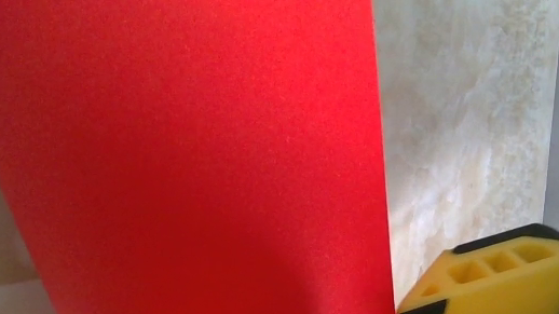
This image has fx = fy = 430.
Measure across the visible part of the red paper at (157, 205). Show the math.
True size: about 7.1 cm
Edges: (10, 205), (384, 205)
Size in pixels = 384 - 10 = 374 px
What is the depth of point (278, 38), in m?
0.076
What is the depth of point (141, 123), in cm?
7.2
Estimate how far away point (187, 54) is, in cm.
7.1
